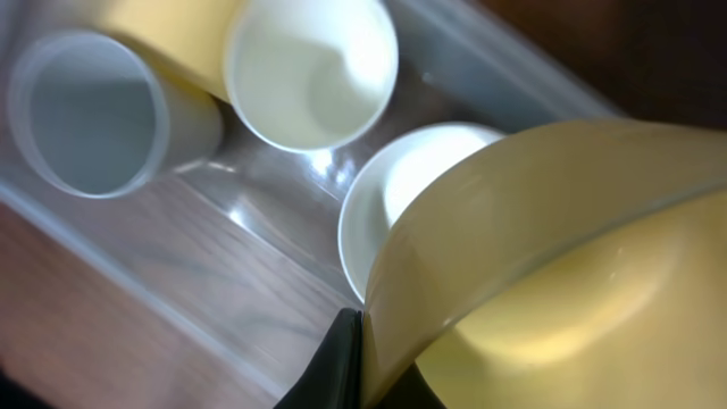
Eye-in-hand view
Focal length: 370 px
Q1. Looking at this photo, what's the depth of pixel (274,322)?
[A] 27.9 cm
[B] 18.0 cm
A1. A

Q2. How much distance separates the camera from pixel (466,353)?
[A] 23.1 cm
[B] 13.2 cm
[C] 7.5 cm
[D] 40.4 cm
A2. B

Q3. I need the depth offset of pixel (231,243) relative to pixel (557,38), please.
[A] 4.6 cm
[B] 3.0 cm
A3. A

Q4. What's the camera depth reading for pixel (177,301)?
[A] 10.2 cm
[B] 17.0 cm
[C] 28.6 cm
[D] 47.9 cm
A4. C

